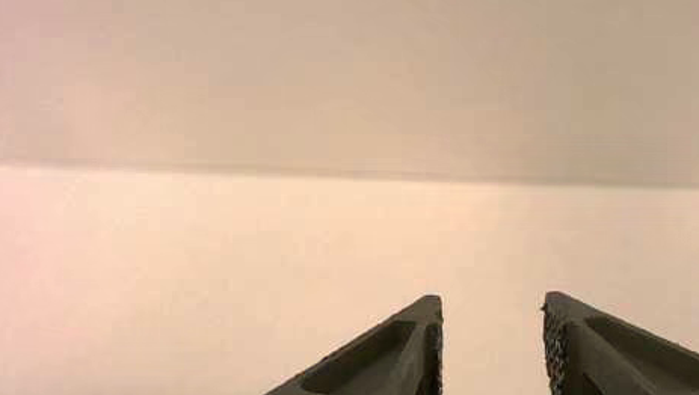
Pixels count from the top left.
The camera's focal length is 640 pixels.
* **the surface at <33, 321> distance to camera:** 0.645 m
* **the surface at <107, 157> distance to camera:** 0.795 m
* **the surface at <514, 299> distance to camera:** 0.550 m
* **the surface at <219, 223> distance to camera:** 0.695 m
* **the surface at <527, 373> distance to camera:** 0.495 m
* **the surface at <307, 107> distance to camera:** 0.663 m
